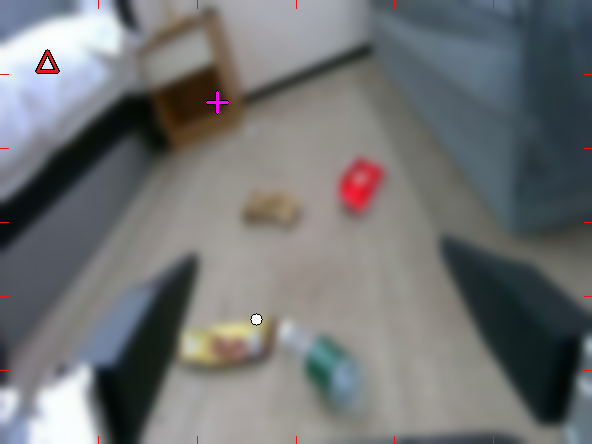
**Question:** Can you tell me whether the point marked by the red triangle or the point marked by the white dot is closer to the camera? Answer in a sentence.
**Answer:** Weighing the point marked by the red triangle against the point marked by the white dot for camera distance, the nearer is the point marked by the white dot.

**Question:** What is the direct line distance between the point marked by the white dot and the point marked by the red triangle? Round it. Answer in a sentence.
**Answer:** Measured in 3D, the distance from the point marked by the white dot to the point marked by the red triangle is 109 cm.

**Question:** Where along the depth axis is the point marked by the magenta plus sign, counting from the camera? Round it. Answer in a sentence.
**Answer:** The depth of the point marked by the magenta plus sign is 191 cm.

